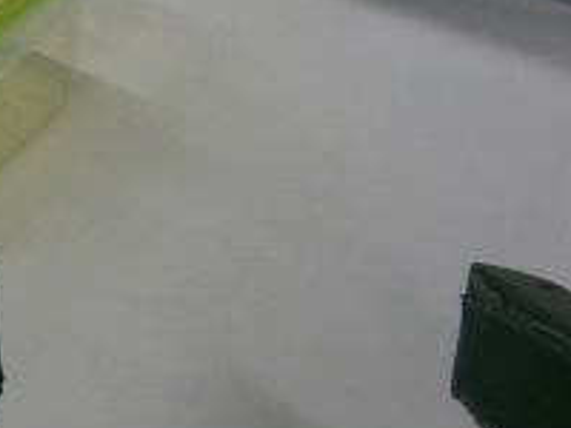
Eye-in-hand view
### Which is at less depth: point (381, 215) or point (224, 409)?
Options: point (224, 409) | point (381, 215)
point (224, 409)

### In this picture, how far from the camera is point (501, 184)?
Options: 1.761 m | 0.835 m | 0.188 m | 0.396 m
0.188 m

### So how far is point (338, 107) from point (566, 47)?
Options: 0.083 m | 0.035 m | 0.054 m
0.083 m

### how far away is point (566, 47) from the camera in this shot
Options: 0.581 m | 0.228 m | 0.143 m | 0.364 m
0.228 m

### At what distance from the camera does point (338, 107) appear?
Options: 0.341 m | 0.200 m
0.200 m

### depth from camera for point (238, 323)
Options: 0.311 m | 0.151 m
0.151 m

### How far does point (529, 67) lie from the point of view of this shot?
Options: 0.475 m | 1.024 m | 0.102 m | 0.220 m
0.220 m

